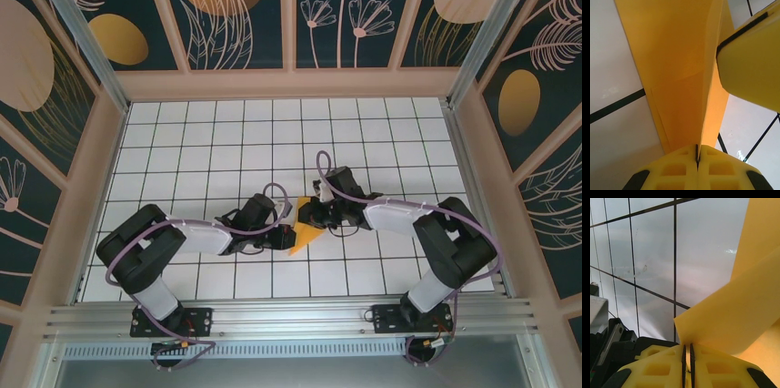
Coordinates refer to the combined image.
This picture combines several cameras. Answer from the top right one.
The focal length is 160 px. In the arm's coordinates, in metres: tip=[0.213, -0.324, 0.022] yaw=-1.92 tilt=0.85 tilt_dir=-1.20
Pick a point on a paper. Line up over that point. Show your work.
Paper: pixel (680, 79)
Spot straight below the gripper: (685, 148)
Error right in the picture ≈ -0.004 m
Error up in the picture ≈ 0.045 m
Picture right, in the arm's axes = (cos(yaw), sin(yaw)) = (cos(-1.92), sin(-1.92)) = (-0.342, -0.940)
Picture up, in the arm's axes = (-sin(yaw), cos(yaw)) = (0.940, -0.342)
Move = error right · picture right + error up · picture up = -0.004 · (-0.342, -0.940) + 0.045 · (0.940, -0.342) = (0.044, -0.012) m
Target = tip + move = (0.213, -0.324) + (0.044, -0.012) = (0.257, -0.336) m
Length of the move = √(0.044² + (-0.012)²) = 0.046 m
Lined up before moving (within 0.02 m)? 0.046 ≥ 0.02, so no
